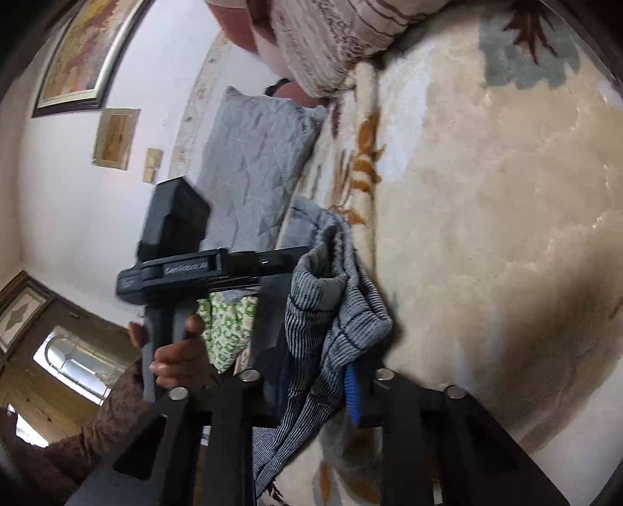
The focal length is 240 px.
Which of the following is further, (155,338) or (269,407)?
(155,338)

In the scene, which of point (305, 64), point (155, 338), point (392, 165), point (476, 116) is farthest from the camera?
point (305, 64)

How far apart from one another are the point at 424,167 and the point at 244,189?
0.634 meters

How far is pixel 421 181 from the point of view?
3.85 inches

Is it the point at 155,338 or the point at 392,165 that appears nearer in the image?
the point at 392,165

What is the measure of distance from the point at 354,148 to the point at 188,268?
0.558 ft

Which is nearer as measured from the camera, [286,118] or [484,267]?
[484,267]

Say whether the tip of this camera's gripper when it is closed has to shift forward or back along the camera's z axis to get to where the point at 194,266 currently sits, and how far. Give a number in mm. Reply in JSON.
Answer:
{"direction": "forward", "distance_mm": 33}

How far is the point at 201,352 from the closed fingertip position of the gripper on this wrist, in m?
0.134

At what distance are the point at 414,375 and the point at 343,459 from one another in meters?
0.076

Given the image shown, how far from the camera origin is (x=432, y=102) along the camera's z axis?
0.091 m

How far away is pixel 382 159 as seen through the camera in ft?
0.437

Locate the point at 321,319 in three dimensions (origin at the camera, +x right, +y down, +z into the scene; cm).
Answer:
(0.3, 2.3, 10.4)

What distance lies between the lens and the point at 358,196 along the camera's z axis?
145 mm

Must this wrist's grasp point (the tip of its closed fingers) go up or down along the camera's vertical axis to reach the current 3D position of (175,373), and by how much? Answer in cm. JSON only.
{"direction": "down", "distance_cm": 5.9}

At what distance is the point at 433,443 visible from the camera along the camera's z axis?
0.057 metres

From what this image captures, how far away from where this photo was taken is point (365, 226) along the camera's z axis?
0.136 metres

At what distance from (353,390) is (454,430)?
0.132 ft

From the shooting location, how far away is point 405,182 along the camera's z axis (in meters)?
0.109

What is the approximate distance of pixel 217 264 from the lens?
0.163 m

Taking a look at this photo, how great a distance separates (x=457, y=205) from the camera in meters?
0.079

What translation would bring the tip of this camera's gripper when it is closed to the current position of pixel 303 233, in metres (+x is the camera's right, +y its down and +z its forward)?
(-0.010, -0.062, 0.059)

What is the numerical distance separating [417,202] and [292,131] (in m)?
0.574

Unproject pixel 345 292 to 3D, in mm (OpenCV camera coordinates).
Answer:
(14, 12, 110)

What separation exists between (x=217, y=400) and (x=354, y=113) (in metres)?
0.291

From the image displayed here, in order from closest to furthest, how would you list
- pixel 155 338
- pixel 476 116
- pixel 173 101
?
pixel 476 116, pixel 155 338, pixel 173 101

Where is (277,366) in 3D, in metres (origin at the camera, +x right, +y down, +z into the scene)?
(-0.015, 0.040, 0.090)
